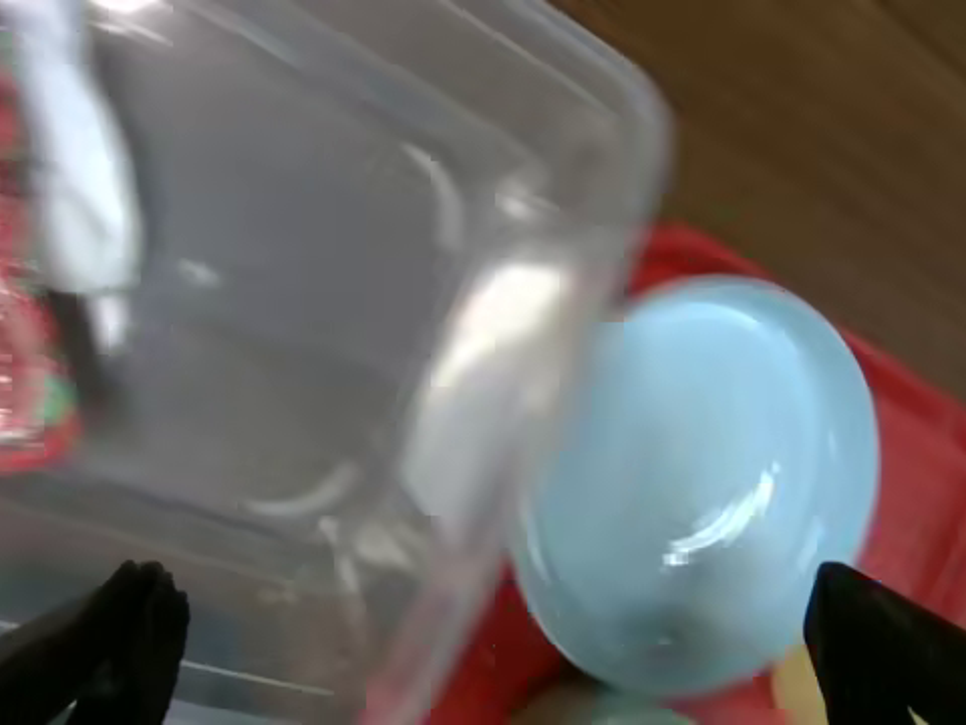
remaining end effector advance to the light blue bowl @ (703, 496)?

6.9in

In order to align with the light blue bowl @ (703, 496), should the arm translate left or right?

right

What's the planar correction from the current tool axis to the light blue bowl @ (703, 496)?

3.8in right, then 4.6in down

